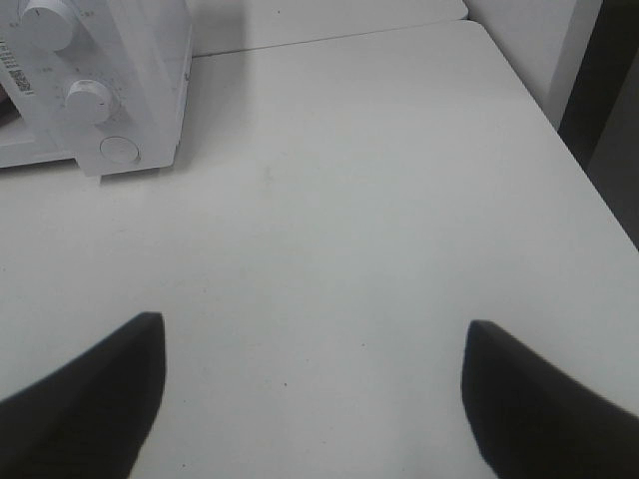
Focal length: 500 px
L/R of the round door button at (50, 22) w.r.t. gripper ... left
the round door button at (50, 22) offset above or below gripper aim (wrist camera) ... 77 mm up
fingertip advance needed to reach the round door button at (50, 22) ... 318 mm
